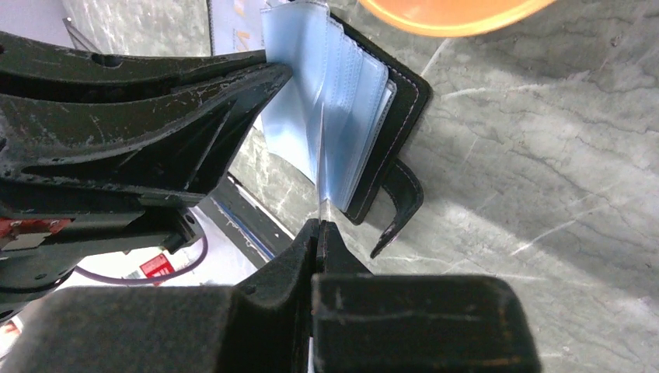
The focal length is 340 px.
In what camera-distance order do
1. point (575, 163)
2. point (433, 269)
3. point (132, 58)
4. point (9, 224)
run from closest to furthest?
point (9, 224)
point (575, 163)
point (132, 58)
point (433, 269)

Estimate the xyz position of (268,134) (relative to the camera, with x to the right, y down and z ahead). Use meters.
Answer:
(-0.043, -0.032, 0.217)

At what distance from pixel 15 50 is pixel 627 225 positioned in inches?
7.69

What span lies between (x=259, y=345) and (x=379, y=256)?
0.171 m

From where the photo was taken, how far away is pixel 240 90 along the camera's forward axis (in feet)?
0.493

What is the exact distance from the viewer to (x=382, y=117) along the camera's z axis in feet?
0.486

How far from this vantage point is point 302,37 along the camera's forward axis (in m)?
0.156

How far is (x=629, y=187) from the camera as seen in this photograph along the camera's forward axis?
0.100m

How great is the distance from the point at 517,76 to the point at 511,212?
52 mm

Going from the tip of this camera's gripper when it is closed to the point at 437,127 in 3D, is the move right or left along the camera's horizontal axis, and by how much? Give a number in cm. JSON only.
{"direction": "right", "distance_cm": 4.8}

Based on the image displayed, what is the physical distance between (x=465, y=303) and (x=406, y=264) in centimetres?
16.9

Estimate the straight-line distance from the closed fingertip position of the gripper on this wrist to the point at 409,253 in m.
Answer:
0.064

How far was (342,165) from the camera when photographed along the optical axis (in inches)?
6.88

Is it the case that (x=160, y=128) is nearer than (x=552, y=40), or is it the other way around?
(x=552, y=40)

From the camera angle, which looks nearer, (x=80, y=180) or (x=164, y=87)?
(x=80, y=180)

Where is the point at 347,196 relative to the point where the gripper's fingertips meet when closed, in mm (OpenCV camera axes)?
(13, -12, 40)

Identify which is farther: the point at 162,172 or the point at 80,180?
the point at 162,172

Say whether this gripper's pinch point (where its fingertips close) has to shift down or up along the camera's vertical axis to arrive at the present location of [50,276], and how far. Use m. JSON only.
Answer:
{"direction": "down", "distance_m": 0.018}

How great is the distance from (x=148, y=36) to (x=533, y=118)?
34.5cm

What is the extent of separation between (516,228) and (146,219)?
156 millimetres

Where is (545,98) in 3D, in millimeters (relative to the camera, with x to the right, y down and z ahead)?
(66, -27, 105)

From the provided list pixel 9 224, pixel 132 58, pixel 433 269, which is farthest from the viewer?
pixel 433 269

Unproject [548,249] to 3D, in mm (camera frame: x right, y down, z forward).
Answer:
(81, 25, 127)

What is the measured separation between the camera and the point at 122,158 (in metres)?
0.120

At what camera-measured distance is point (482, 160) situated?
0.427 ft

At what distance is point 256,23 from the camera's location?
187 millimetres

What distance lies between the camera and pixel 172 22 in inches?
10.68
